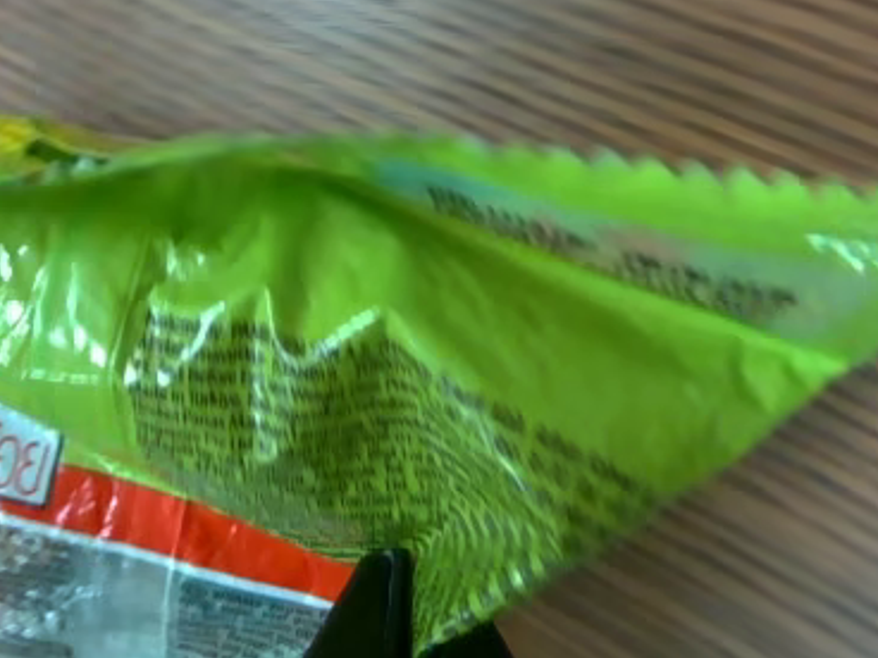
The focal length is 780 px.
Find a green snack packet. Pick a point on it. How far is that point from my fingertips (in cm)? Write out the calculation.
Where the fingertips would meet: at (408, 592), depth ~ 9.5 cm
Green snack packet: at (430, 344), depth ~ 7.9 cm
Ahead = object depth - fingertip depth = 7.9 - 9.5 = -1.6 cm
Right of the fingertips ~ 0.2 cm
Down from the fingertips ~ -3.1 cm
Total distance = sqrt(ahead**2 + right**2 + down**2) = sqrt((-1.6)**2 + 0.2**2 + (-3.1)**2) = 3.5 cm
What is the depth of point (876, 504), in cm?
8.6
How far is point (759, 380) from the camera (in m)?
0.079
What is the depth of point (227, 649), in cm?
10.1
